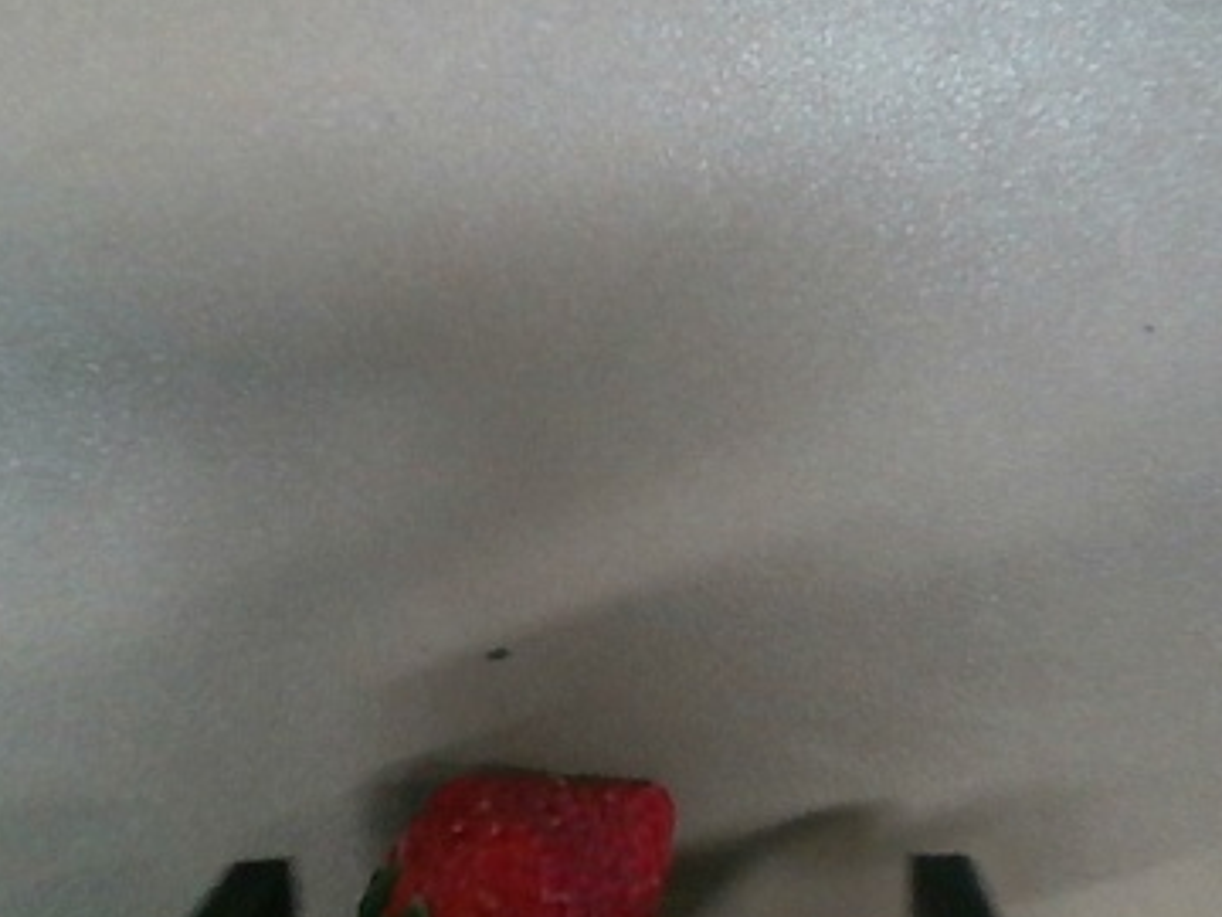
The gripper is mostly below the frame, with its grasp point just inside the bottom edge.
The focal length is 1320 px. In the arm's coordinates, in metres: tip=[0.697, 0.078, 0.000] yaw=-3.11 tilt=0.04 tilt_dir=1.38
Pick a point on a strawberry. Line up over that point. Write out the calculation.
Strawberry: at (514, 908)
Spot straight below the gripper: (604, 901)
Gap right in the picture ≈ -0.009 m
Gap up in the picture ≈ 0.008 m
Picture right, in the arm's axes = (cos(yaw), sin(yaw)) = (cos(-3.11), sin(-3.11)) = (-1.000, -0.032)
Picture up, in the arm's axes = (-sin(yaw), cos(yaw)) = (0.032, -1.000)
Move = gap right · picture right + gap up · picture up = -0.009 · (-1.000, -0.032) + 0.008 · (0.032, -1.000) = (0.009, -0.008) m
Goal = tip + move = (0.697, 0.078) + (0.009, -0.008) = (0.706, 0.070) m
Length of the move = √(0.009² + (-0.008)²) = 0.012 m
Already lined up (within 0.02 m)? 0.012 < 0.02, so yes
